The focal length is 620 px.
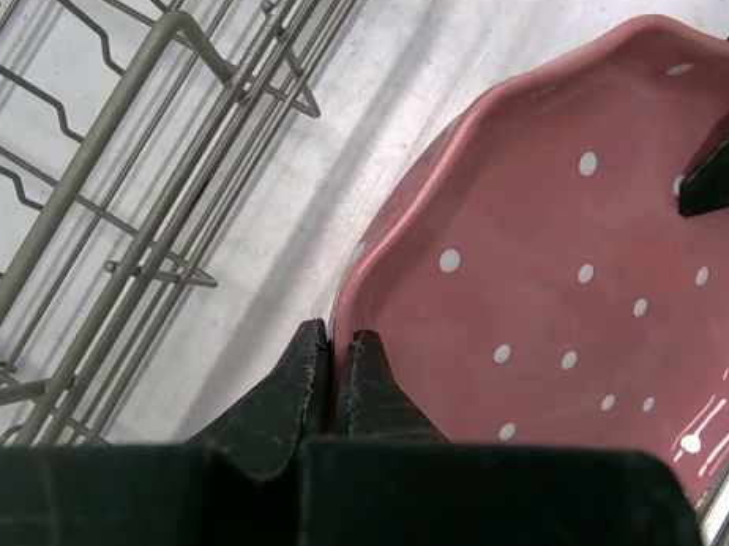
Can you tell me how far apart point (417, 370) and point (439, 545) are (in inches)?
5.27

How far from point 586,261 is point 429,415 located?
0.068 meters

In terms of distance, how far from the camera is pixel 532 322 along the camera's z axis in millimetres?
184

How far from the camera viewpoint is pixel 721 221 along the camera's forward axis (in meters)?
0.210

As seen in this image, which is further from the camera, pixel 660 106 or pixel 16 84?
pixel 16 84

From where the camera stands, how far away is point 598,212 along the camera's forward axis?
0.185 meters

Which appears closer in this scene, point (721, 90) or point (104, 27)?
point (721, 90)

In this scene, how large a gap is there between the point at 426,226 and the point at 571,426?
96 mm

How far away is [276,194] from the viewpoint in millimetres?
376

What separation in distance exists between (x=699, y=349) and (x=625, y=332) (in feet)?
0.139

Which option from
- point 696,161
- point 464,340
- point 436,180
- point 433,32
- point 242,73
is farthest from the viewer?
point 433,32

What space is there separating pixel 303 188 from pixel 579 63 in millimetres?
239

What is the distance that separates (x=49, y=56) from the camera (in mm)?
387

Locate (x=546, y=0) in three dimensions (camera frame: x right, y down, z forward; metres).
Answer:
(0.109, -0.163, 0.369)

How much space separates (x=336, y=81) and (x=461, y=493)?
0.369m

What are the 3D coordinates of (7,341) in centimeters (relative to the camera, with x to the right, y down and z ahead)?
(-21.5, 4.1, 37.2)

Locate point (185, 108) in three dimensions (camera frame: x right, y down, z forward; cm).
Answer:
(-11.0, -10.1, 38.1)

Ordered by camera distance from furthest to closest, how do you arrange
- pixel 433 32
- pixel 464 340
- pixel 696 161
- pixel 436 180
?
pixel 433 32 → pixel 696 161 → pixel 464 340 → pixel 436 180

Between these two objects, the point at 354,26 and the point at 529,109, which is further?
the point at 354,26

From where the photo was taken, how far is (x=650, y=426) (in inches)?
8.99

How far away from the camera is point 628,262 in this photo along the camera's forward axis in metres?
0.198

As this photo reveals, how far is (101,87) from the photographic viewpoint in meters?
0.382

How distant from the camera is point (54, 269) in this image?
0.376 m
